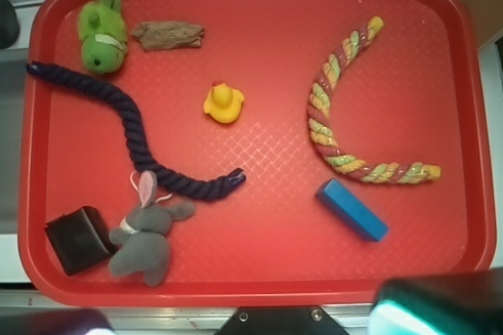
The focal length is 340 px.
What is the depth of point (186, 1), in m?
0.30
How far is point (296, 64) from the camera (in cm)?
30.2
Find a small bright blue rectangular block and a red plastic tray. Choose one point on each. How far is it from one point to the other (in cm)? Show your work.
Small bright blue rectangular block: pixel (351, 209), depth ≈ 27.2 cm
Red plastic tray: pixel (257, 265), depth ≈ 28.9 cm
Offset in the image plane ≈ 9.0 cm
Depth offset = 28.9 - 27.2 = 1.7 cm
Total distance = √(offset in the image plane² + depth offset²) = √(9.0² + 1.7²) = 9.2 cm
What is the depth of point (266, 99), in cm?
29.9
